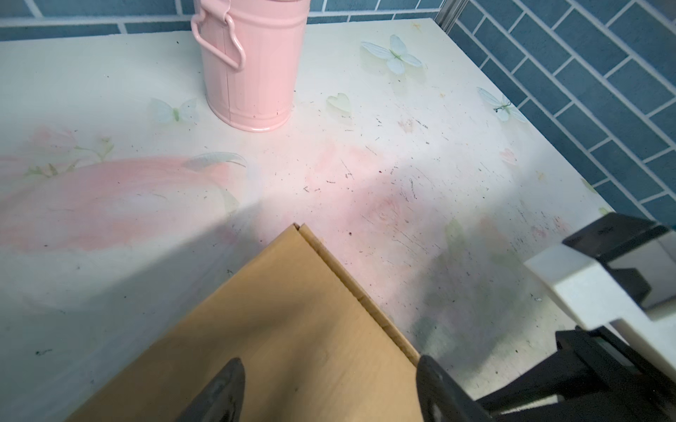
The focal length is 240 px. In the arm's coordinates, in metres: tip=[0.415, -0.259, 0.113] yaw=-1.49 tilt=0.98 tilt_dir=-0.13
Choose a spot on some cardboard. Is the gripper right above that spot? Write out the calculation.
Cardboard: pixel (329, 361)
Where the gripper would land: (306, 367)
Gap right in the image ≈ 0.010 m
Gap up in the image ≈ 0.002 m
Image right, in the arm's axes = (cos(yaw), sin(yaw)) = (cos(-1.49), sin(-1.49)) = (0.081, -0.997)
Image up, in the arm's axes = (-sin(yaw), cos(yaw)) = (0.997, 0.081)
Move = gap right × image right + gap up × image up = 0.010 × (0.081, -0.997) + 0.002 × (0.997, 0.081) = (0.003, -0.010) m
New position = tip + move = (0.415, -0.259) + (0.003, -0.010) = (0.418, -0.269) m
Length of the move = √(0.003² + (-0.010)²) = 0.010 m
Lined up (within 0.02 m)? 0.010 < 0.02, so yes
